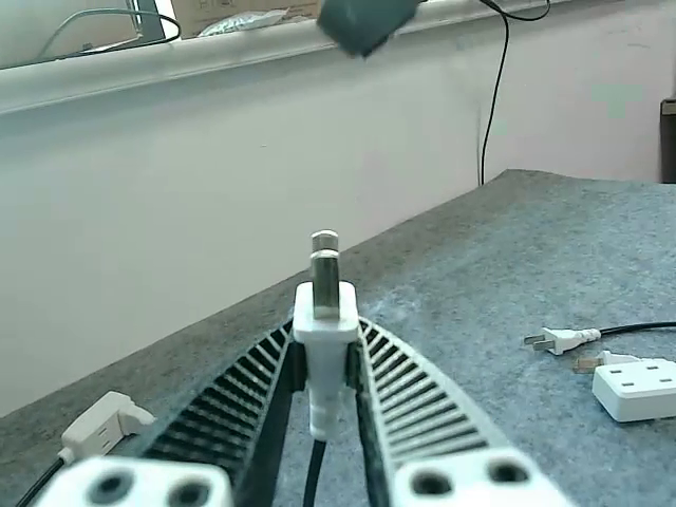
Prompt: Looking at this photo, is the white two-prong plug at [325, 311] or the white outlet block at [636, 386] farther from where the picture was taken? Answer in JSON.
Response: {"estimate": "white outlet block"}

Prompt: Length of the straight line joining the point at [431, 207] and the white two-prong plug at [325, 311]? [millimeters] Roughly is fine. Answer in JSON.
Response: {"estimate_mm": 566}

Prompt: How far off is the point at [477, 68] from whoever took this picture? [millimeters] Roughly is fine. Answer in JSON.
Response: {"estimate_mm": 651}

